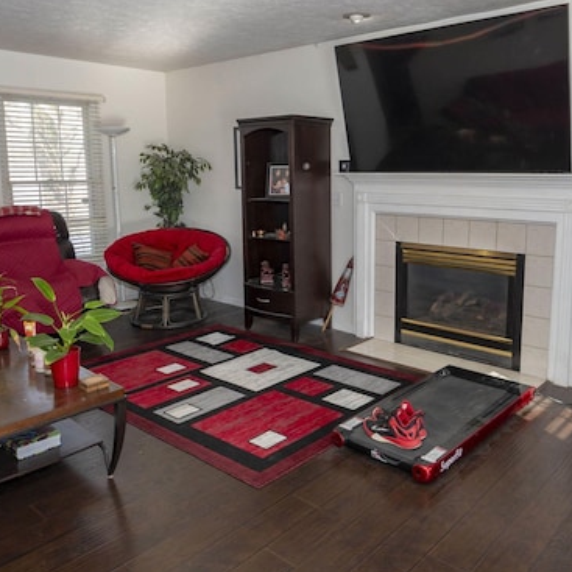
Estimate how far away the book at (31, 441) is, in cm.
261.1
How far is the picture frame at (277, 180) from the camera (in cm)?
509.0
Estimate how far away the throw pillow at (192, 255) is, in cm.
531.2
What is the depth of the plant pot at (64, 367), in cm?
250.6
